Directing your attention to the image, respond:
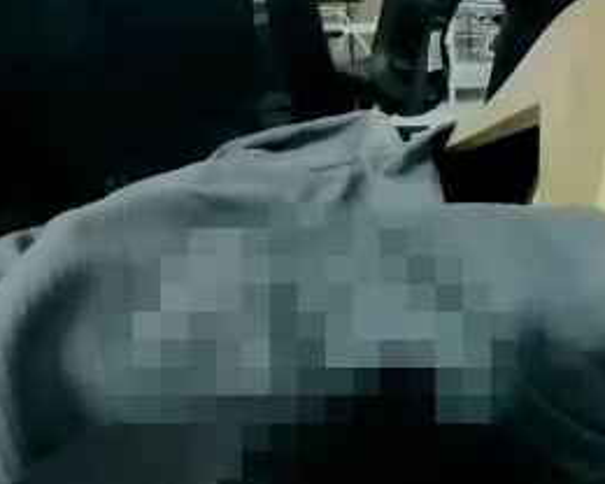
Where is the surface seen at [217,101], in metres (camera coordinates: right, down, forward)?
(-0.076, -0.112, 0.301)

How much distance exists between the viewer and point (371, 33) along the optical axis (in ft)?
6.711

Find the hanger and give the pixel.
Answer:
[582,103]

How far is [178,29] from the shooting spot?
0.890 ft

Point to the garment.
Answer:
[499,266]

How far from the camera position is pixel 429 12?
39.79 inches

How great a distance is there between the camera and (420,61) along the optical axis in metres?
1.108

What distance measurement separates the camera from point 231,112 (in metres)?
0.308

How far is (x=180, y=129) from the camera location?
0.305 m

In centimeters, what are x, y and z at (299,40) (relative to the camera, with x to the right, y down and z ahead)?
(-1.5, -17.2, 29.2)

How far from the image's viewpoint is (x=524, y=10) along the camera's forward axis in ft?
0.435

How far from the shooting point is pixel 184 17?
269 mm
